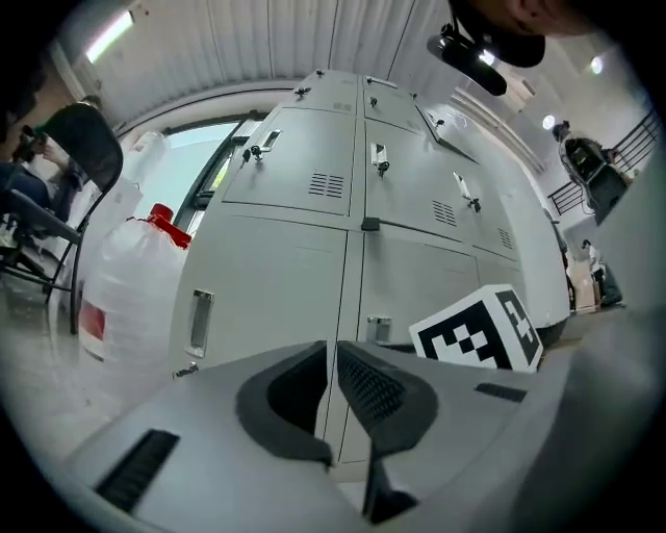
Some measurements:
Prompt: nearer the camera? the spot at pixel (x=203, y=349) or the spot at pixel (x=206, y=148)
Response: The spot at pixel (x=203, y=349).

Prompt: Q: distance between the spot at pixel (x=206, y=148) and the spot at pixel (x=203, y=349)? No need to be exact.
Response: 232 centimeters.

Prompt: Need depth of the spot at pixel (x=325, y=149) from the camera. No need to be exact.
Response: 34 centimeters.

Prompt: Between the spot at pixel (x=259, y=304) and the spot at pixel (x=385, y=312), how far is it? No need to be exact.
Response: 20 centimeters.

